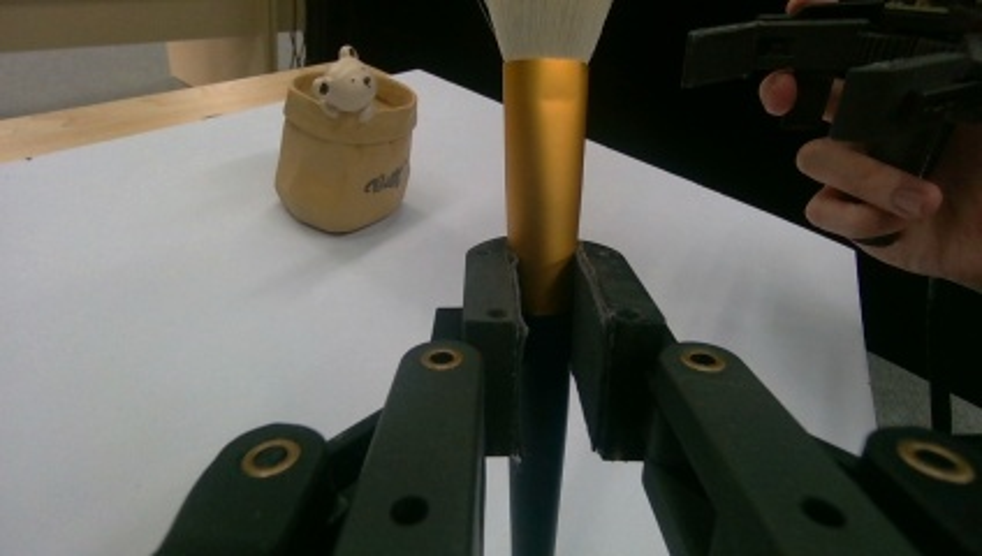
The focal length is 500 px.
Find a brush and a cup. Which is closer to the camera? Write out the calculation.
Brush: pixel (545, 198), depth: about 8.4 cm
Cup: pixel (346, 158), depth: about 28.4 cm
Compare the depths: 8.4 < 28.4
Closer: brush
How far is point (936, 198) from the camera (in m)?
0.220
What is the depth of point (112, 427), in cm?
18.8
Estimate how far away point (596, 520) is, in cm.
20.3
